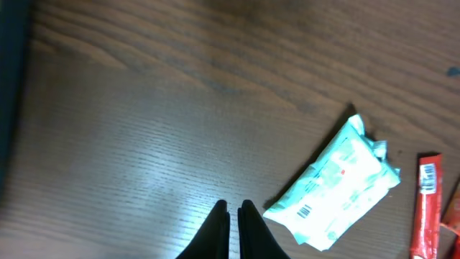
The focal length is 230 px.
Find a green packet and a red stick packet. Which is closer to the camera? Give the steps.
Green packet: at (348, 179), depth: about 22.5 cm
Red stick packet: at (425, 236), depth: about 26.0 cm
Comparison: 22.5 < 26.0
Closer: green packet
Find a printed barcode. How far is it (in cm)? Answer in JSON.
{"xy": [427, 168], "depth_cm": 24.6}
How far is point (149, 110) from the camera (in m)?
0.216
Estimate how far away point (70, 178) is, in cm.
22.1
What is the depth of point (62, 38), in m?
0.197
